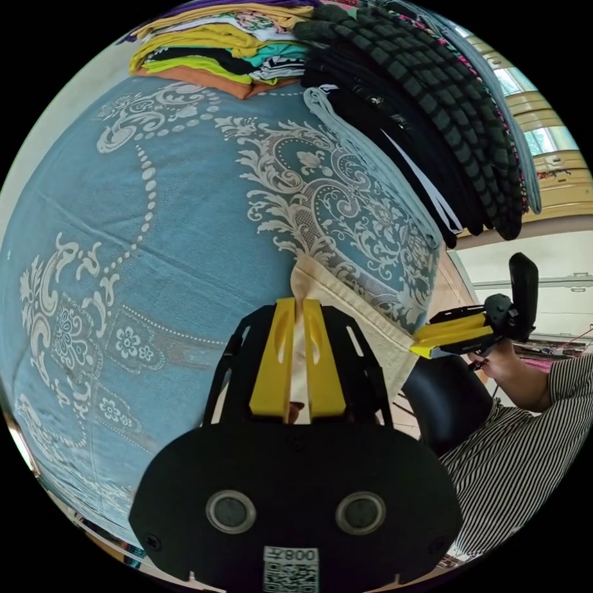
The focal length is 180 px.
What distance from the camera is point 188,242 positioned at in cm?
24.0

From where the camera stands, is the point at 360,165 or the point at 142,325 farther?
the point at 360,165

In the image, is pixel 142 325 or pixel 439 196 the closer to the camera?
pixel 142 325

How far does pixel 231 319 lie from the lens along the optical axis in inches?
10.19

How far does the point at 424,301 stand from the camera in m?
0.378

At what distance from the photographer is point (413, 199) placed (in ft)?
1.143

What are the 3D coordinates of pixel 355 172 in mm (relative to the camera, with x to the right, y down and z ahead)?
(131, -277, 339)

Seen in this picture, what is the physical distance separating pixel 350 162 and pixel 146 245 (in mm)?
434

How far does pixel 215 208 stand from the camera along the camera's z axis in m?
0.252

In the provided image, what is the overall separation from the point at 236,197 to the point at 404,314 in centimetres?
39.7

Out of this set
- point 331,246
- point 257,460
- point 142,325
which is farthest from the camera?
point 331,246

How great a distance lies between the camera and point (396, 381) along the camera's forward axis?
1.071 feet

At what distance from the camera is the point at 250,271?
267 millimetres

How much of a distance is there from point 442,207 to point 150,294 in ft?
2.027

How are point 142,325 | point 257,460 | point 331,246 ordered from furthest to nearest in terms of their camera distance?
point 331,246 > point 142,325 > point 257,460

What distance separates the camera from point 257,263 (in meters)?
0.269

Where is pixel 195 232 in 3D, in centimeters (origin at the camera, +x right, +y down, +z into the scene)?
(-15.4, -10.0, 24.3)

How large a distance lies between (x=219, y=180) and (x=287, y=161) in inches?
5.16

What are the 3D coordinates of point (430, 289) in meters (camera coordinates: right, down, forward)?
(0.341, -0.022, 0.390)

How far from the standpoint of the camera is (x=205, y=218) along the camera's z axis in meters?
0.248

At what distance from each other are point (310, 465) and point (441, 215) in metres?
0.527

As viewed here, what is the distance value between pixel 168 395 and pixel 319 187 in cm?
45.0

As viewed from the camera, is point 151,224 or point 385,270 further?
point 385,270
